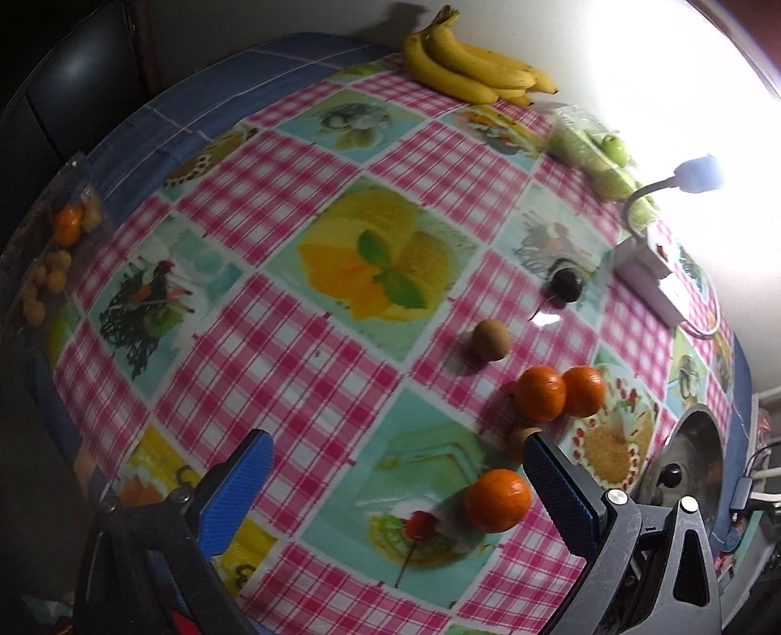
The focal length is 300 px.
- I'm about to grab the brown kiwi-like fruit. How wide is it?
- A grasp on the brown kiwi-like fruit requires a jaw opening of about 2.7 centimeters.
- dist the tablecloth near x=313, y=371 to the brown kiwi-like fruit near x=489, y=340?
- The estimated distance from the brown kiwi-like fruit to the tablecloth is 10.6 centimeters.
- Depth to the brown kiwi-like fruit, please.
- The estimated depth of the brown kiwi-like fruit from the camera is 17.3 centimeters.
